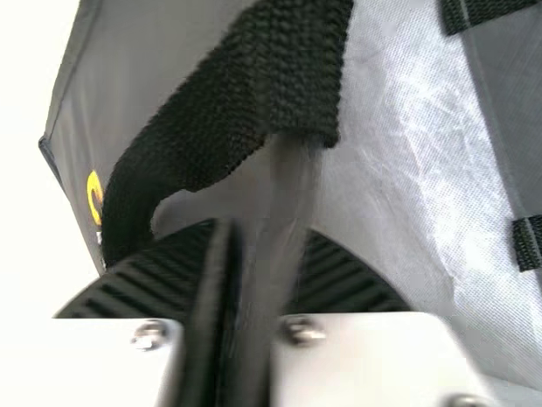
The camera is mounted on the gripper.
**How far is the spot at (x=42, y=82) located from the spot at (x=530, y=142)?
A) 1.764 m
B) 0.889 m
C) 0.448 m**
C) 0.448 m

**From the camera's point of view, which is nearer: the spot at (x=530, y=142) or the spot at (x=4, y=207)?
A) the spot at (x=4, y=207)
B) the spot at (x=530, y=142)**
B) the spot at (x=530, y=142)

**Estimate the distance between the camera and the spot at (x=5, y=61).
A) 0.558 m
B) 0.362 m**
B) 0.362 m

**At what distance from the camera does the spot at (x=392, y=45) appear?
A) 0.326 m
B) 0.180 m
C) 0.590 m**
B) 0.180 m

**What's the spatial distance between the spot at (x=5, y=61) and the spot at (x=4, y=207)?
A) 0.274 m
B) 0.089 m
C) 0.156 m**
C) 0.156 m

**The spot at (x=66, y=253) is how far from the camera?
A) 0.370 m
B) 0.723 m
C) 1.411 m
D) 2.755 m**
A) 0.370 m

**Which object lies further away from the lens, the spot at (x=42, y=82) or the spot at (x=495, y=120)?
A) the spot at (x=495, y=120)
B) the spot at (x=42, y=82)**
B) the spot at (x=42, y=82)

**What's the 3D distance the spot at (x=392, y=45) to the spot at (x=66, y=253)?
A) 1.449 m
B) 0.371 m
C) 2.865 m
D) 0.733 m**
B) 0.371 m

